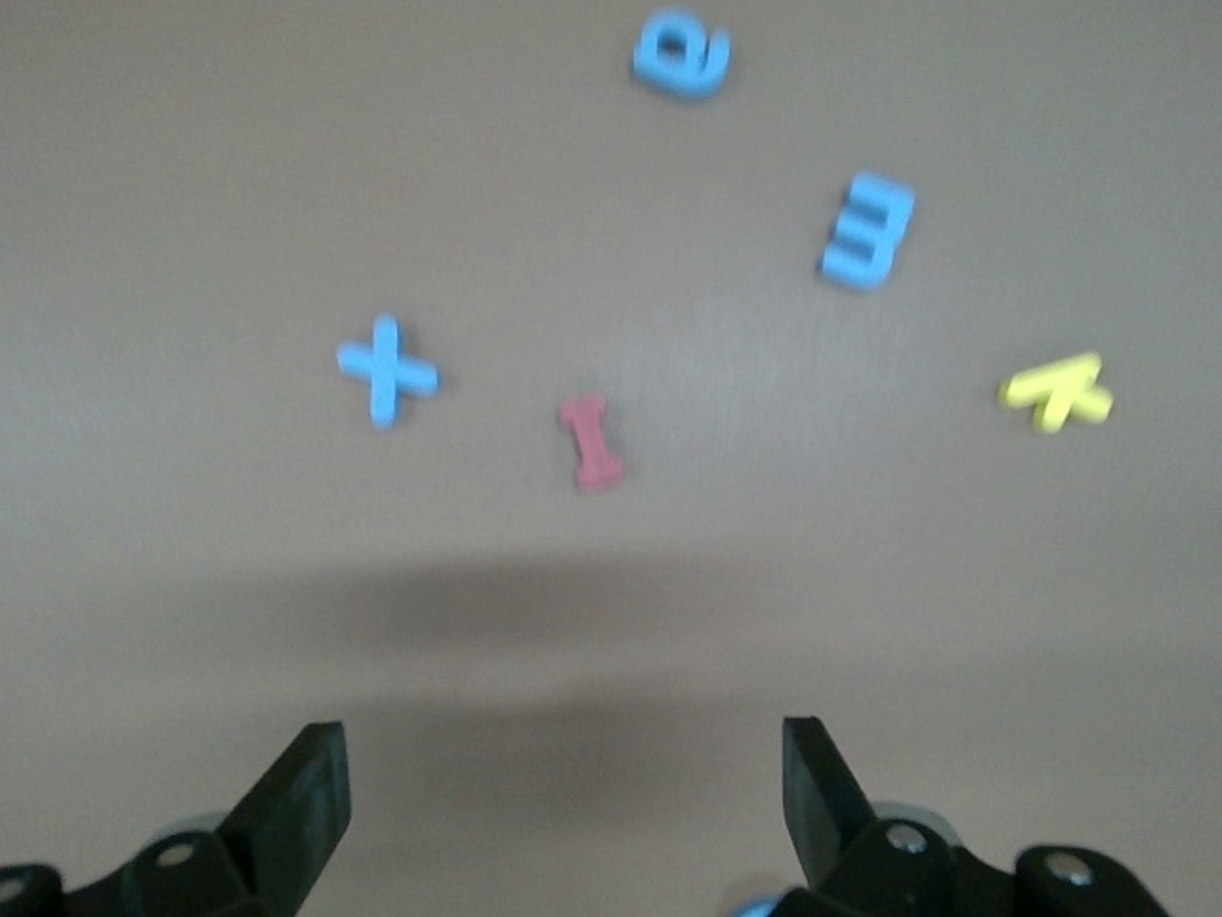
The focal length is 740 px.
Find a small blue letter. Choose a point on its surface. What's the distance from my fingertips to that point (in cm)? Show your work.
Where the fingertips would meet: at (567, 730), depth ≈ 16.4 cm
Small blue letter: at (676, 58), depth ≈ 27.3 cm
Ahead = object depth - fingertip depth = 27.3 - 16.4 = 10.9 cm
Right of the fingertips ≈ 3.4 cm
Down from the fingertips ≈ -21.0 cm
Straight-line distance = sqrt(ahead^2 + right^2 + down^2) = sqrt(10.9^2 + 3.4^2 + (-21.0)^2) = 23.9 cm
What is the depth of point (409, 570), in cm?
27.2
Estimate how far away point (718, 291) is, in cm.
27.4
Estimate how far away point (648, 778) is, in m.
0.273
